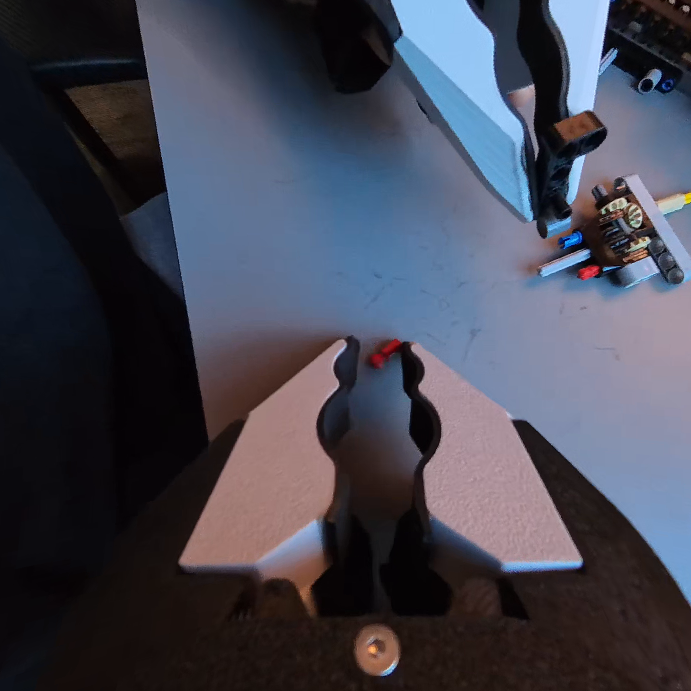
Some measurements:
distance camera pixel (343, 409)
It's roughly 104 mm from the lens.
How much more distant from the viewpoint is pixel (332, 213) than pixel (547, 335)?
Depth difference is 25 mm.
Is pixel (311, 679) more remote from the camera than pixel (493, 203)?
No
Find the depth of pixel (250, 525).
Approximately 69 mm.
